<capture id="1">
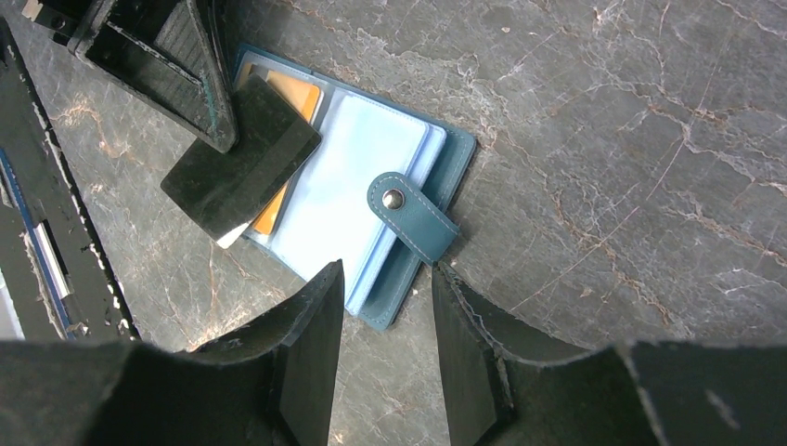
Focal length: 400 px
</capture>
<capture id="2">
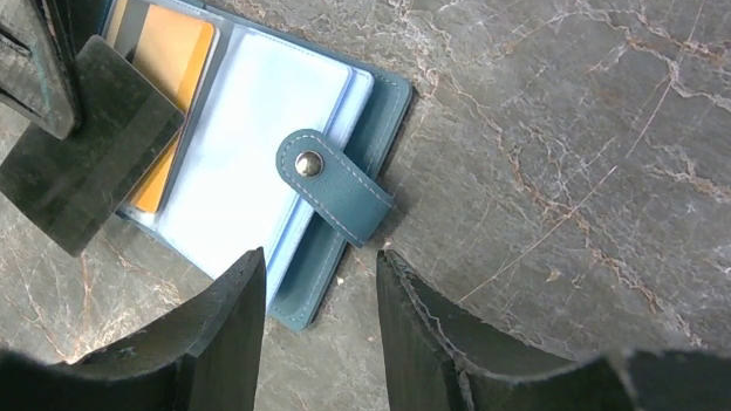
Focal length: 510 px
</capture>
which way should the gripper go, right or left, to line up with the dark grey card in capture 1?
Left
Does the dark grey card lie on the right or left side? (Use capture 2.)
Left
